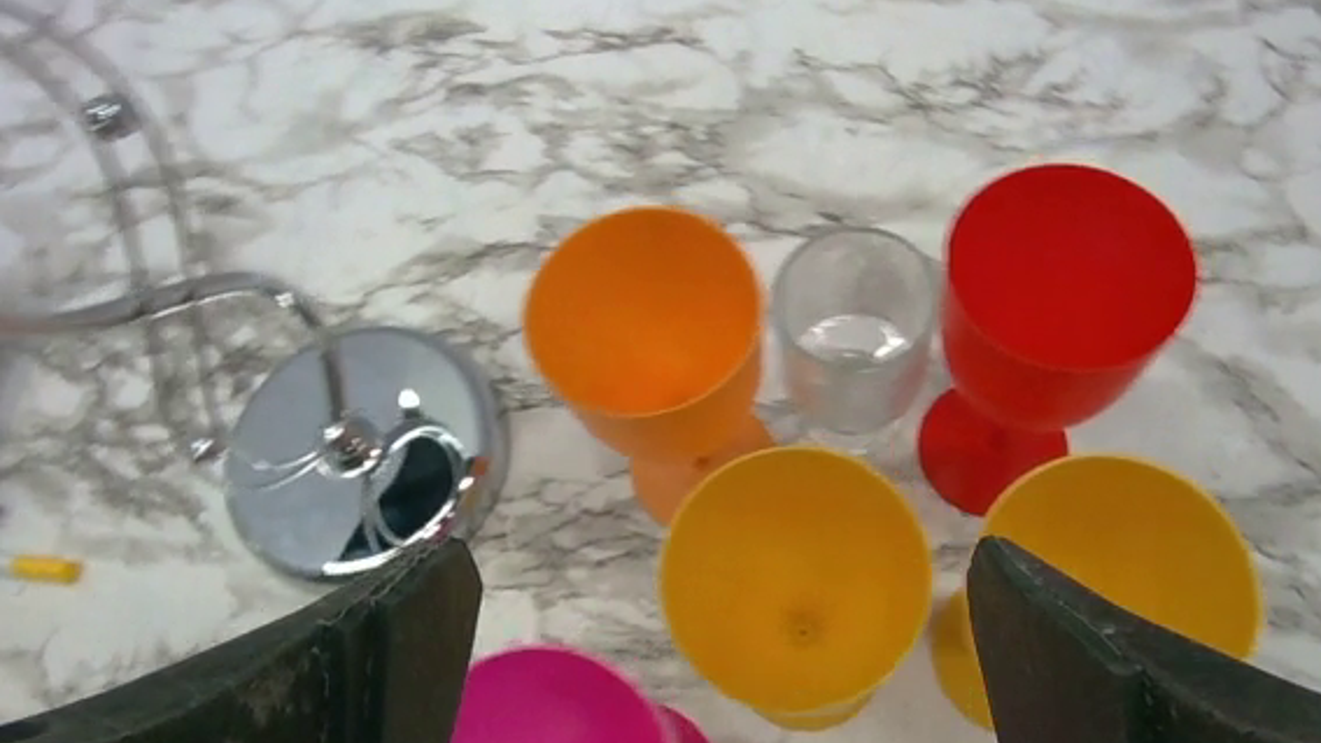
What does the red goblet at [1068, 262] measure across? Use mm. 76
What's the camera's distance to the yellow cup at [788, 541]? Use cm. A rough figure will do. 33
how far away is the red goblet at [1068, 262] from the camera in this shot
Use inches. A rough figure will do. 13
